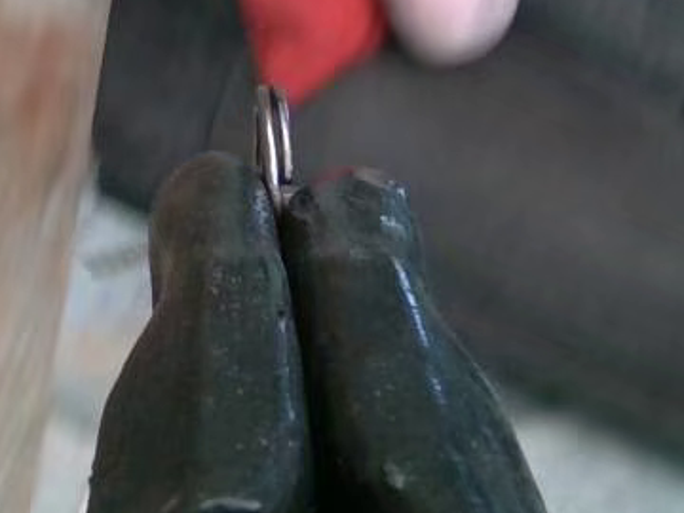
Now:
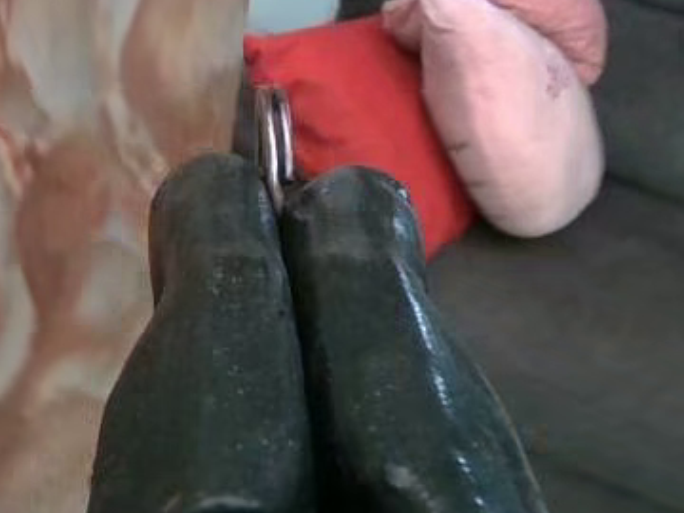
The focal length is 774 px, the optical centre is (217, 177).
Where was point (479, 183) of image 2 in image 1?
[397, 5]
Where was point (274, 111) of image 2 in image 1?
on the gripper
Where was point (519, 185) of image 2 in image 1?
[438, 8]
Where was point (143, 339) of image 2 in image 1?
on the gripper
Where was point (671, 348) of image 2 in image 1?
[557, 174]
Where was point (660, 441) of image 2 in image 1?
[535, 258]
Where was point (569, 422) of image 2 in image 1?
[456, 239]
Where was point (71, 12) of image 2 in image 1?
out of view
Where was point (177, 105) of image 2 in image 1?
out of view
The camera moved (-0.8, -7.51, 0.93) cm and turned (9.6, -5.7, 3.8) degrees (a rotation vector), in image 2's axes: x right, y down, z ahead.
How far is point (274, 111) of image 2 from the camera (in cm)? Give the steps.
Match in image 1: it moves with the camera, so can't triangulate
Depth: about 11.6 cm
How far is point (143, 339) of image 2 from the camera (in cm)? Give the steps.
Match in image 1: it moves with the camera, so can't triangulate
Depth: about 6.7 cm
